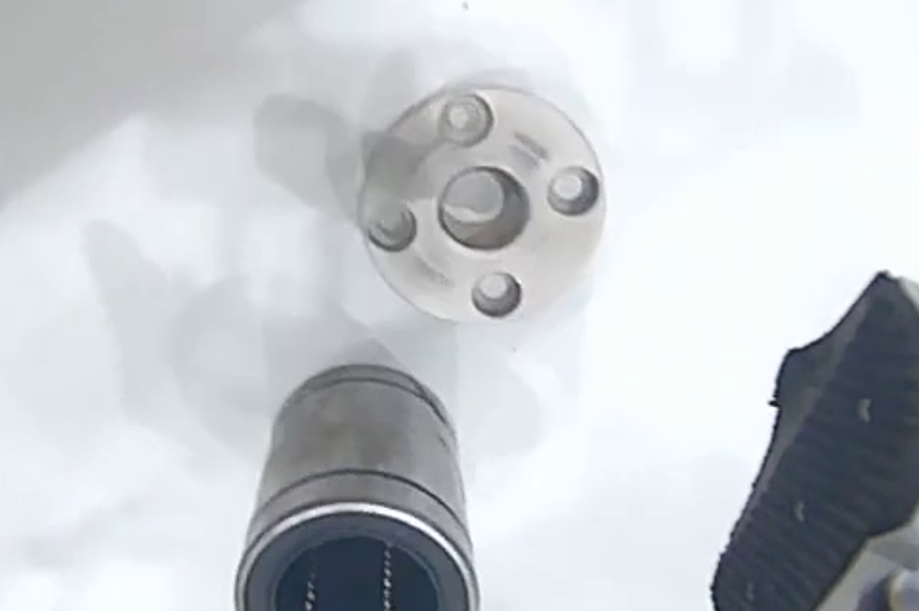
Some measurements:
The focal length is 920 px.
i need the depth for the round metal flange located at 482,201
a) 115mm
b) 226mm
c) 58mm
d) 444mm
b)
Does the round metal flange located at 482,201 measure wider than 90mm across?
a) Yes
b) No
b)
